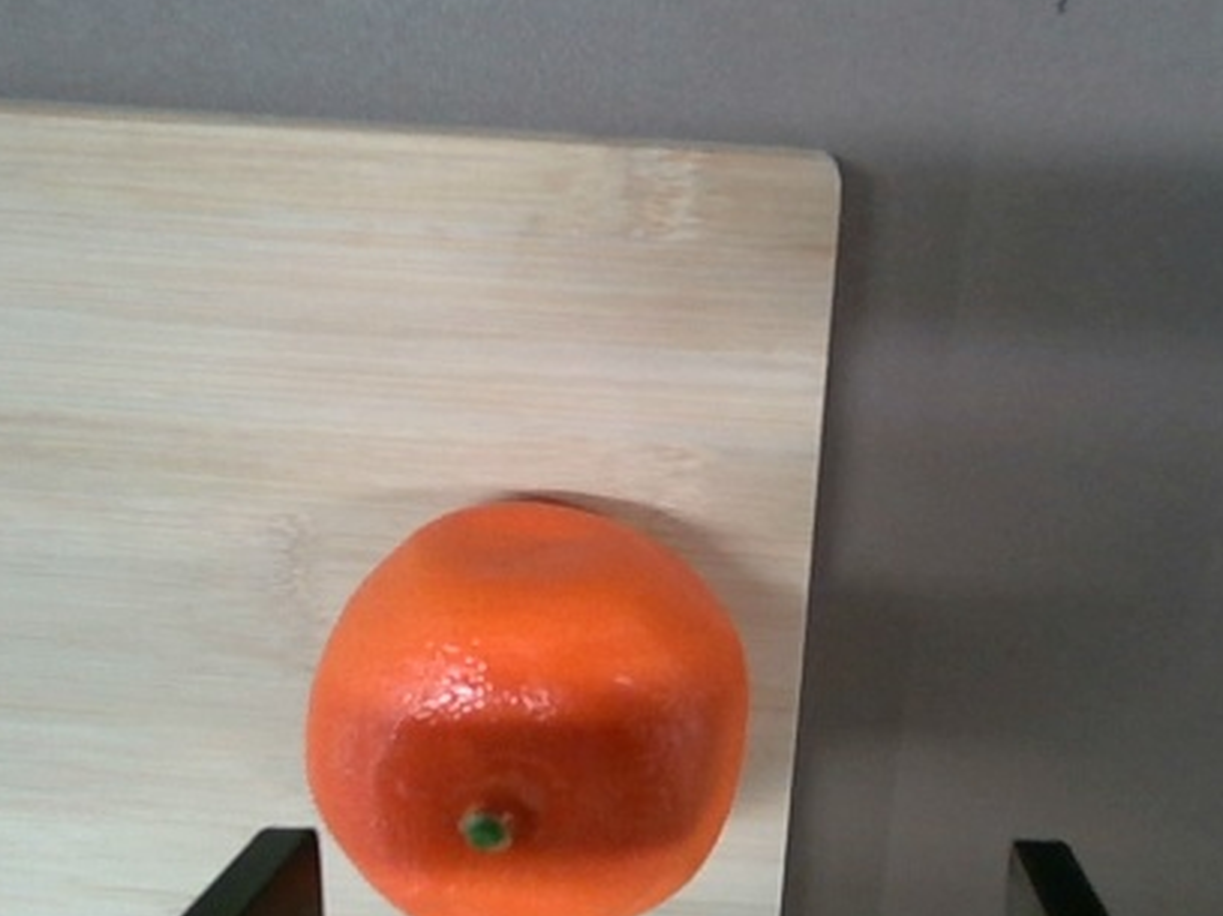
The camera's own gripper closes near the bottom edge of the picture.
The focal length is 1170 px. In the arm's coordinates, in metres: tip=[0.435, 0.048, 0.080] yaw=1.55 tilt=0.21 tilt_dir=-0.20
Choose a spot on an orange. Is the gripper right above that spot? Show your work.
Orange: pixel (527, 713)
Spot straight below the gripper: (681, 798)
Gap right in the image ≈ -0.022 m
Gap up in the image ≈ 0.019 m
Image right, in the arm's axes = (cos(yaw), sin(yaw)) = (cos(1.55), sin(1.55)) = (0.021, 1.000)
Image up, in the arm's axes = (-sin(yaw), cos(yaw)) = (-1.000, 0.021)
Move = gap right × image right + gap up × image up = -0.022 × (0.021, 1.000) + 0.019 × (-1.000, 0.021) = (-0.019, -0.022) m
Goal = tip + move = (0.435, 0.048) + (-0.019, -0.022) = (0.416, 0.026) m
Distance to move = √((-0.019)² + (-0.022)²) = 0.029 m
Lined up (within 0.02 m)? 0.029 ≥ 0.02, so no
